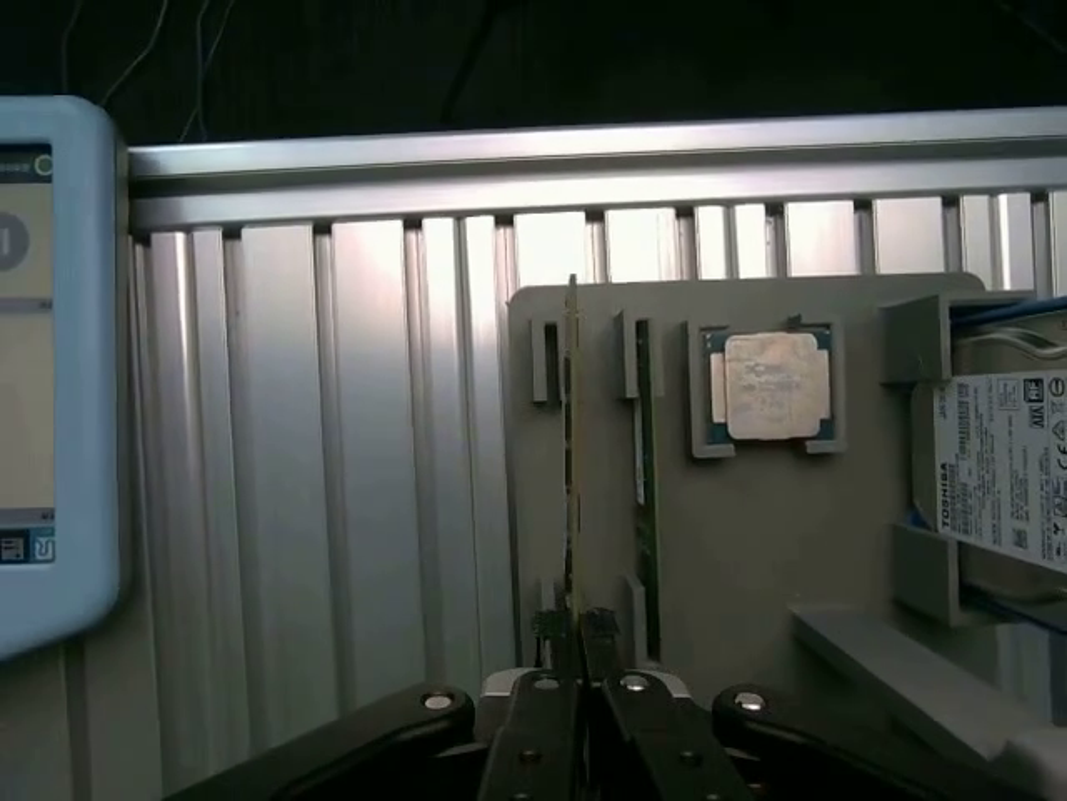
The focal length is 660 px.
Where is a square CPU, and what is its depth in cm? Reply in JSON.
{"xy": [776, 384], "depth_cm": 26.7}
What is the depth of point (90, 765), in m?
0.28
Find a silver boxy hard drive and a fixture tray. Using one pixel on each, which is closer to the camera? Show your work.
Silver boxy hard drive: at (1009, 469), depth ~ 21.8 cm
Fixture tray: at (751, 553), depth ~ 28.1 cm
Depths: 21.8 < 28.1
Closer to the camera: silver boxy hard drive
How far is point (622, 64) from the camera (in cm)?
111.9
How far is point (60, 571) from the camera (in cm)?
24.8
